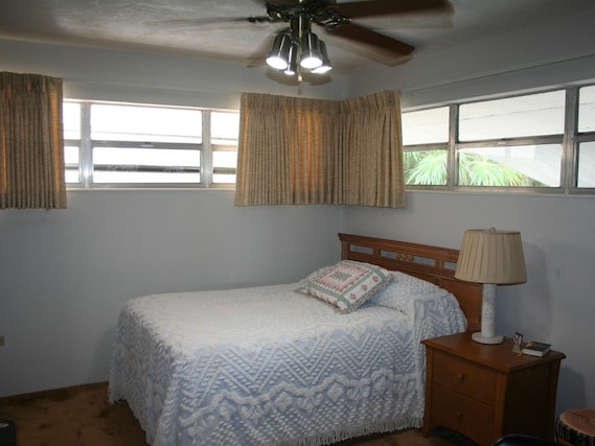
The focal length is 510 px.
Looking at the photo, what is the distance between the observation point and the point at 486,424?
269 centimetres

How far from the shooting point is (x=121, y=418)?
3287mm

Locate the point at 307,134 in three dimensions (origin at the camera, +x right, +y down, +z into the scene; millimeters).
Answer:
(92, -777, 4480)

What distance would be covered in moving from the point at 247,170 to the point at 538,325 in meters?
2.42

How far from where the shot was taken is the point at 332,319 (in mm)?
3112

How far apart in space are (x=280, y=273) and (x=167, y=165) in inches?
52.6

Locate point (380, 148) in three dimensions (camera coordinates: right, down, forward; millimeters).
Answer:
(664, -596, 4109)

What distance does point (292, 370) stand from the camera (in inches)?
107

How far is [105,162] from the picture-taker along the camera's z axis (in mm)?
3935

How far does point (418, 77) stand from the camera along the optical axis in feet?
12.7

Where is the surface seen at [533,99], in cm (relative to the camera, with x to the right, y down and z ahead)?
(148, -77, 320)

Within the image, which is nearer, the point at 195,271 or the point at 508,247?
the point at 508,247

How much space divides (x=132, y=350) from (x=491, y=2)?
2877 millimetres

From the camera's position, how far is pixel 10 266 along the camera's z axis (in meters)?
3.58

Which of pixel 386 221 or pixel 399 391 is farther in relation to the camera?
pixel 386 221

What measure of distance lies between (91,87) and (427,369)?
3029mm

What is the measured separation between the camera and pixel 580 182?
9.68 ft

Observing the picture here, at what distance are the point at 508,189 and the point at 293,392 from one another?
1890 millimetres

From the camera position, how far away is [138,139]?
13.2 ft

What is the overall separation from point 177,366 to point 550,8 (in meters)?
2.73
